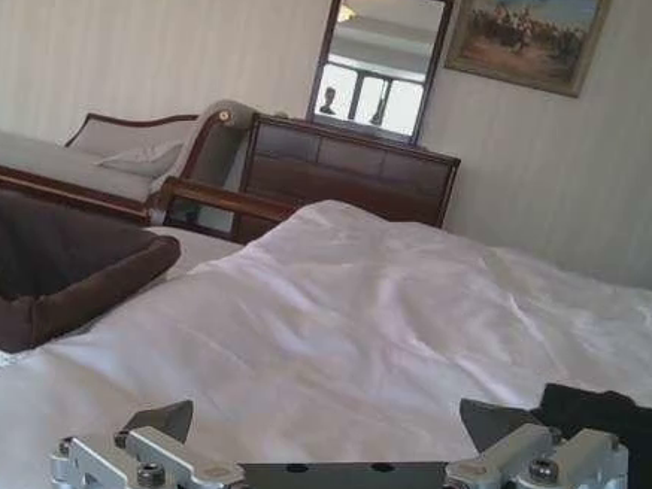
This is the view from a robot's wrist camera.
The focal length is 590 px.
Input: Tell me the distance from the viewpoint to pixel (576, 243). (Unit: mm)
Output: 3603 millimeters
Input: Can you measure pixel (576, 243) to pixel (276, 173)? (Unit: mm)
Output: 1846 millimeters
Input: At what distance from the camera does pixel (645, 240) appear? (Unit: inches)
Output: 140.0 inches
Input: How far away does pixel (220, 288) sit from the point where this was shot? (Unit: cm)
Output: 57.2 centimeters
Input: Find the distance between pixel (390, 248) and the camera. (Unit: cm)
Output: 126.5 centimeters
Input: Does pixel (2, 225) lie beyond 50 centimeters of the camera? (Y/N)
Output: Y
